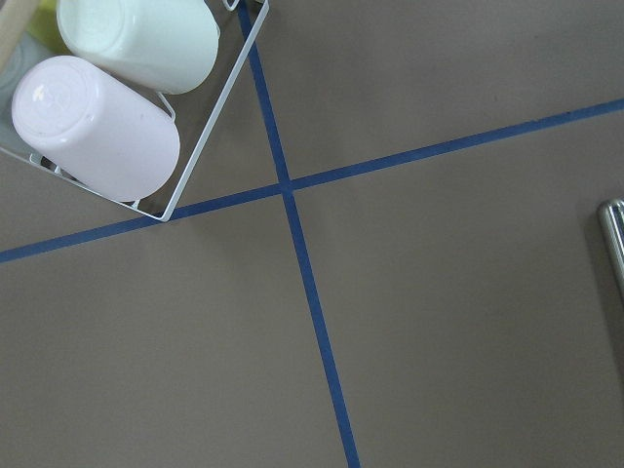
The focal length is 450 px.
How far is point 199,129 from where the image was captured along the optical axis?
416 mm

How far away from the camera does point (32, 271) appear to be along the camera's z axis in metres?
0.408

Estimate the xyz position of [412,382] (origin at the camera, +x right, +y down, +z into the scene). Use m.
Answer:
(0.086, 0.125, 0.389)

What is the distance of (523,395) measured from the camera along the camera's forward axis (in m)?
0.386

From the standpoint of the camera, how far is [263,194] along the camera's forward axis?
410mm

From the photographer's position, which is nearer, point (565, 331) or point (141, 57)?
point (141, 57)

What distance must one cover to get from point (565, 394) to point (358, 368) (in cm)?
17.8

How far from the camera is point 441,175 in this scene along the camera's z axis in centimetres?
40.7

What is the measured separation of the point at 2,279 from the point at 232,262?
0.209 m

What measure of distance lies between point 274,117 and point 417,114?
0.131m

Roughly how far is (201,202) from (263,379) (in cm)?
16.7

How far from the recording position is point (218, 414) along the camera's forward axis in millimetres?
390

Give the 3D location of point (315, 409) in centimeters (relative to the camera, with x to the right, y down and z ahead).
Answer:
(0.3, 14.8, 38.9)

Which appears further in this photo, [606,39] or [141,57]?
[606,39]

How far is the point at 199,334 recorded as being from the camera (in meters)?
0.398

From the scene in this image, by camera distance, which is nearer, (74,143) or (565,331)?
(74,143)

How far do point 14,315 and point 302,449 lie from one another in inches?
11.09

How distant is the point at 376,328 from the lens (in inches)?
15.54

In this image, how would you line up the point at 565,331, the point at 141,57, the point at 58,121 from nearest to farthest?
the point at 58,121 < the point at 141,57 < the point at 565,331

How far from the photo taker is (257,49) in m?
0.424

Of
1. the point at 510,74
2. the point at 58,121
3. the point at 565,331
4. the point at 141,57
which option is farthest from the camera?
the point at 510,74

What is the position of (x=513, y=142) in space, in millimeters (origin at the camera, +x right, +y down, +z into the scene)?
(181, -85, 409)
